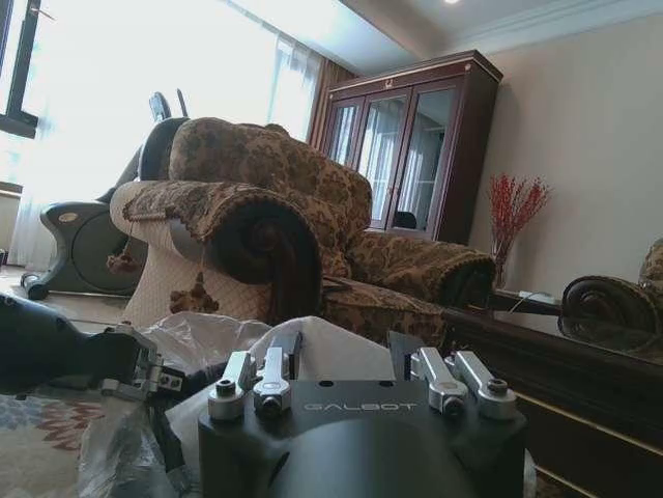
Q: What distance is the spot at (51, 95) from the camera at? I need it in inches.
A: 103.3
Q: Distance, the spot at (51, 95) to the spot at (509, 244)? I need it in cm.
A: 312.7
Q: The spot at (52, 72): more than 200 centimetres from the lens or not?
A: yes
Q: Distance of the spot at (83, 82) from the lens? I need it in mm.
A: 2722
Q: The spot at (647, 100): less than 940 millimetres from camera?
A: no
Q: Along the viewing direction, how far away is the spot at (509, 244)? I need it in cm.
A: 258.3
